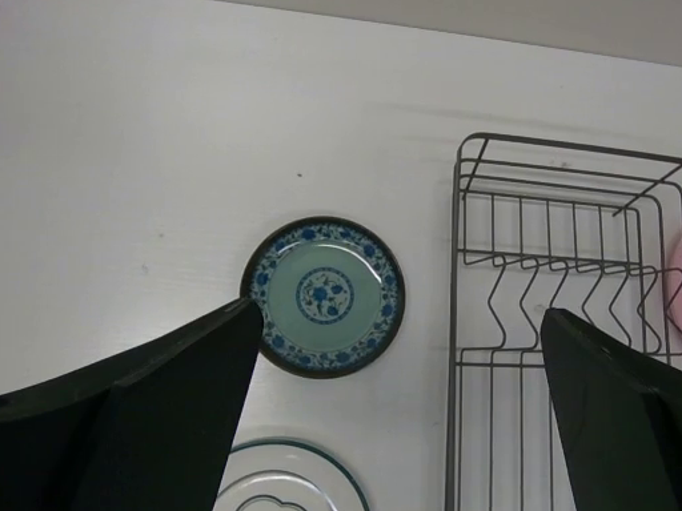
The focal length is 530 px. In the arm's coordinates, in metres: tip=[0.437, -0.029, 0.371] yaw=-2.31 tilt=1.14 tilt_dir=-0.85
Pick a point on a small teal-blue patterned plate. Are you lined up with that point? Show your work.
Small teal-blue patterned plate: pixel (323, 278)
Spot straight below the gripper: (330, 364)
Error right in the image ≈ -0.010 m
Error up in the image ≈ 0.080 m
Image right, in the arm's axes = (cos(yaw), sin(yaw)) = (cos(-2.31), sin(-2.31)) = (-0.674, -0.739)
Image up, in the arm's axes = (-sin(yaw), cos(yaw)) = (0.739, -0.674)
Move = error right × image right + error up × image up = -0.010 × (-0.674, -0.739) + 0.080 × (0.739, -0.674) = (0.066, -0.047) m
Goal = tip + move = (0.437, -0.029) + (0.066, -0.047) = (0.503, -0.076) m
Distance to move = √(0.066² + (-0.047)²) = 0.081 m
Lined up (within 0.02 m)? 0.081 ≥ 0.02, so no
